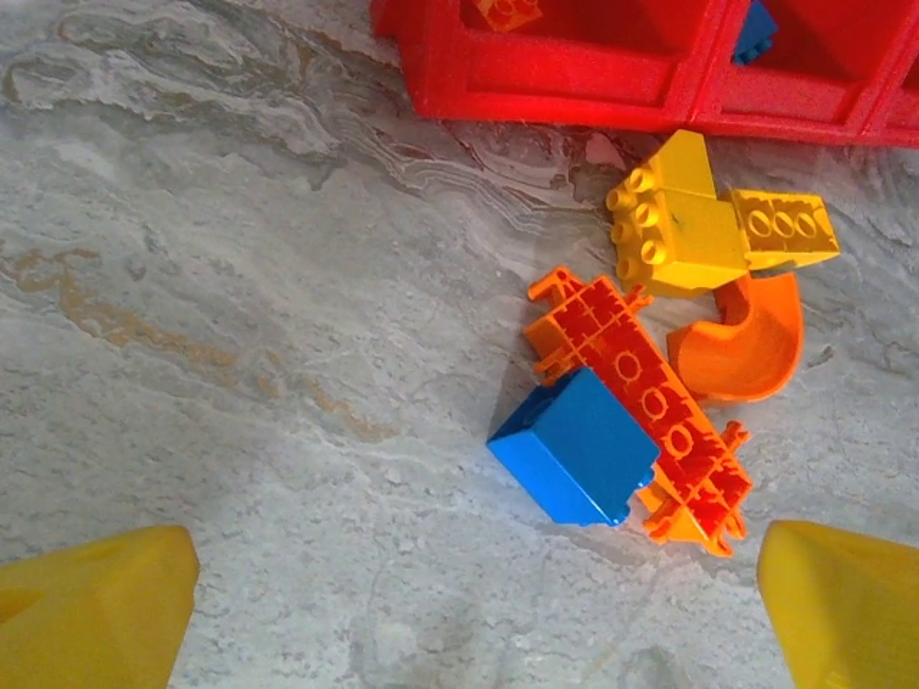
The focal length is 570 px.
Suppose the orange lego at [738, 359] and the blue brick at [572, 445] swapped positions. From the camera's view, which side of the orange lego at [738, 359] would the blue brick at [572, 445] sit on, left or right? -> right
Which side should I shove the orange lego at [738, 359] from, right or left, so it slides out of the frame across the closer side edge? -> left
